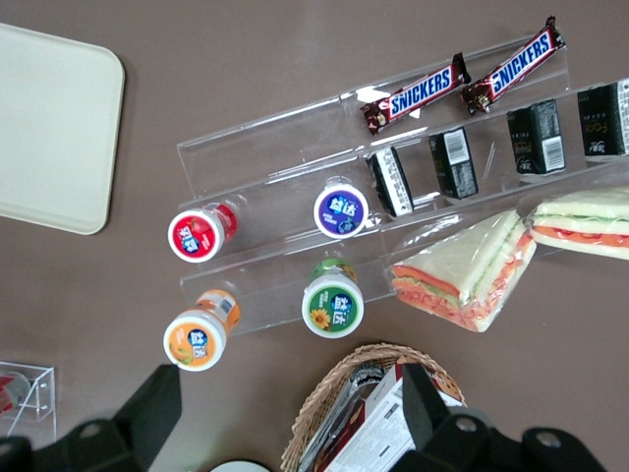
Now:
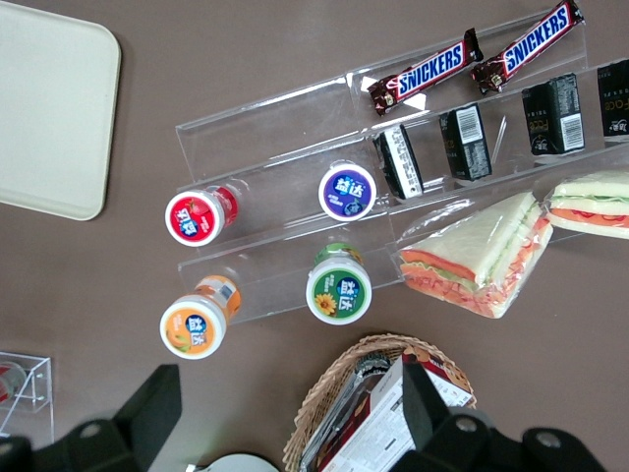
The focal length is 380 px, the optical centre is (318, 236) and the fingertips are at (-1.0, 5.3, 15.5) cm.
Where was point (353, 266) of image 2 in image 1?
[346, 283]
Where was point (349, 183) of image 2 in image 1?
[342, 203]
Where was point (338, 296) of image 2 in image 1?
[332, 311]
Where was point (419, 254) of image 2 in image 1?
[409, 270]
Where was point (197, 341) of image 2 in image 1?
[198, 354]
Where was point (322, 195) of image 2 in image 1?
[317, 214]
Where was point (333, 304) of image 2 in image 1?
[327, 318]
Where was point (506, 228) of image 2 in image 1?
[490, 247]
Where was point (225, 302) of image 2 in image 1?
[225, 316]
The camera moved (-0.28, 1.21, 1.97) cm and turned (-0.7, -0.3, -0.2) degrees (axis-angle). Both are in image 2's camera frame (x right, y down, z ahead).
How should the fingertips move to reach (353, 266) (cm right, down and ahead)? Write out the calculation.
Same point in image 1: (346, 283)
Lens distortion: small
With the camera's turn undone = (346, 283) rotated by (0.7, 0.3, 0.2) degrees = (348, 278)
Disparity in y = 278 - 266 = 12 px
Pixels from centre = 278 - 236 = 42 px
Depth = (focal length * move down - pixels from centre * move ahead) / disparity = (380 * 1.21 - 42 * 1.97) / 12 = (459.8 - 82.74) / 12 = 377.06 / 12 = 31.4 cm
Right of the camera = (x - centre x) * depth / focal length = (353 - 318) * 31.4 / 380 = 2.9 cm
Down from the camera = (y - centre y) * depth / focal length = (266 - 236) * 31.4 / 380 = 2.5 cm
From the fingertips = (right, down, depth) - fingertips = (2.9, 2.5, 31.4) - (-1.0, 5.3, 15.5) = (3.9, -2.8, 15.9) cm
Between the fingers? no
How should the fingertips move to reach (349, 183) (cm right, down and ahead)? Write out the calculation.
Same point in image 1: (342, 203)
Lens distortion: small
With the camera's turn undone = (342, 203) rotated by (0.7, 0.3, 0.2) degrees = (344, 198)
Disparity in y = 198 - 183 = 15 px
Pixels from centre = 198 - 236 = -38 px
Depth = (focal length * move down - pixels from centre * move ahead) / disparity = (380 * 1.21 - (-38) * 1.97) / 15 = (459.8 - (-74.86)) / 15 = 534.66 / 15 = 35.6 cm
Right of the camera = (x - centre x) * depth / focal length = (349 - 318) * 35.6 / 380 = 2.9 cm
Down from the camera = (y - centre y) * depth / focal length = (183 - 236) * 35.6 / 380 = -5.0 cm
From the fingertips = (right, down, depth) - fingertips = (2.9, -5.0, 35.6) - (-1.0, 5.3, 15.5) = (3.9, -10.3, 20.1) cm
Between the fingers? no
